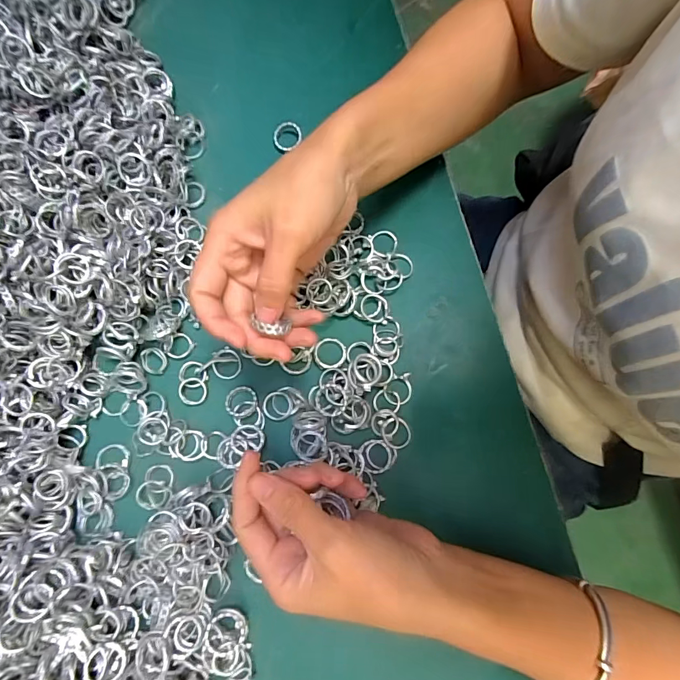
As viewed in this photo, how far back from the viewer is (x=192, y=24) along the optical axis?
392 mm

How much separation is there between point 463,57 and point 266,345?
0.230 metres

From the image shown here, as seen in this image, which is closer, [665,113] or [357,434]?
[665,113]

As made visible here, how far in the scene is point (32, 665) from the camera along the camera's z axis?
0.694ft

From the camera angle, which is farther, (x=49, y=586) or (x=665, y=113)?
(x=49, y=586)

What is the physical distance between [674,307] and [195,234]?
32.0cm

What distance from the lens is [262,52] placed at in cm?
38.4

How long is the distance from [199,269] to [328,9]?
12.83 inches

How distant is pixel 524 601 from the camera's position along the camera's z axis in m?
0.195

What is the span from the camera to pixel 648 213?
0.668ft

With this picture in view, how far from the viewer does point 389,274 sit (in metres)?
0.317

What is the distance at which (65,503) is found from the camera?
0.267 meters

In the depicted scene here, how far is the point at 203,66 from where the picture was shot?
385mm

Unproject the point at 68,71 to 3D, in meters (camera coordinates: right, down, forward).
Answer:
(-0.210, -0.205, 0.327)

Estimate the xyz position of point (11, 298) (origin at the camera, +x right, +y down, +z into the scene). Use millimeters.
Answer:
(-221, -27, 272)

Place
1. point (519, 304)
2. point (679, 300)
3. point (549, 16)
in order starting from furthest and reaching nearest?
point (519, 304) → point (549, 16) → point (679, 300)

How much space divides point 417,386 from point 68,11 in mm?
422

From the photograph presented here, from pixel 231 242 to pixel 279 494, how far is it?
133 mm

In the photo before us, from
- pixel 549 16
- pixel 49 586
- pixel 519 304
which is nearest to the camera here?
pixel 49 586

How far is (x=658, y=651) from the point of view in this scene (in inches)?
8.21

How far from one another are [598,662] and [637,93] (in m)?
0.286

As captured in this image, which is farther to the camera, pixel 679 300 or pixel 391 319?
pixel 391 319

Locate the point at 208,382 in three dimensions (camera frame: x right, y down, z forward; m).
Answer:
(-0.098, 0.033, 0.298)
